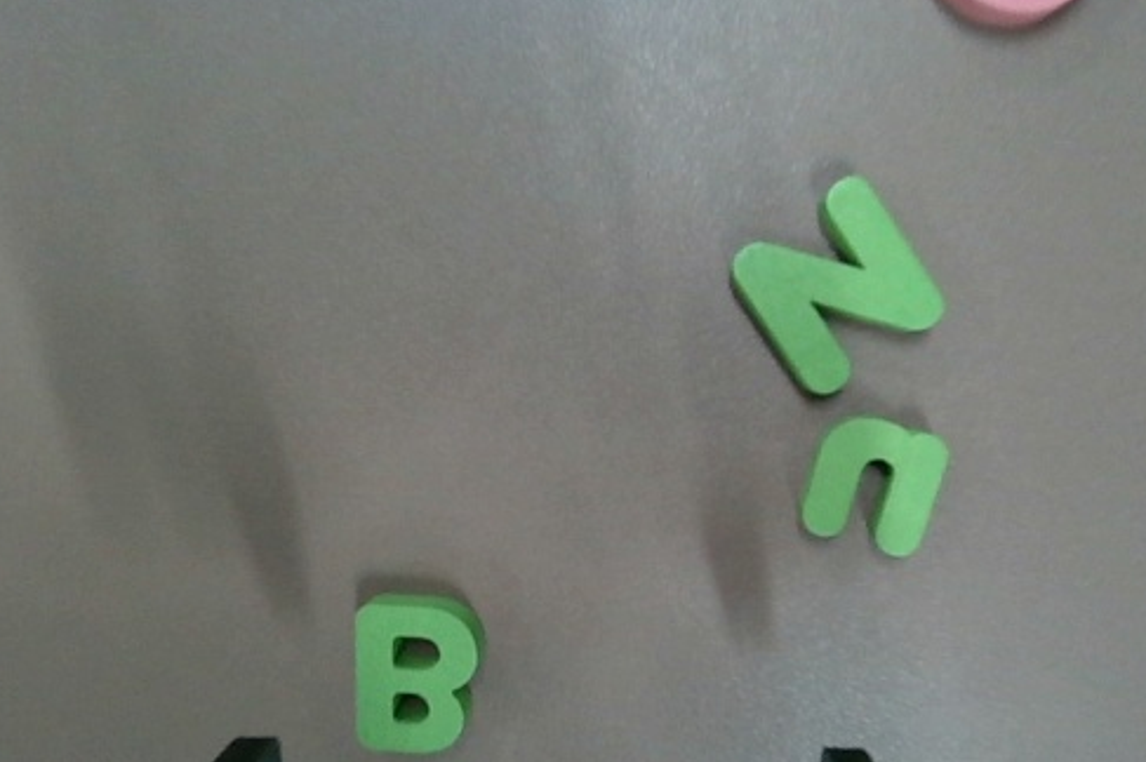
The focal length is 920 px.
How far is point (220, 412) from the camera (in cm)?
18.6
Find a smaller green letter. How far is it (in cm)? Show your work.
Position in the image: (417, 640)
Edge pixels: (420, 596), (420, 751)
Apparent size = 751 - 596 = 155 px
Physical size ~ 3.3 cm
Depth = focal length * physical size / apparent size = 920 * 3.3 / 155 = 19.6 cm
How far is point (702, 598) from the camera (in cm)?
18.6
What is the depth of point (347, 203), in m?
0.178
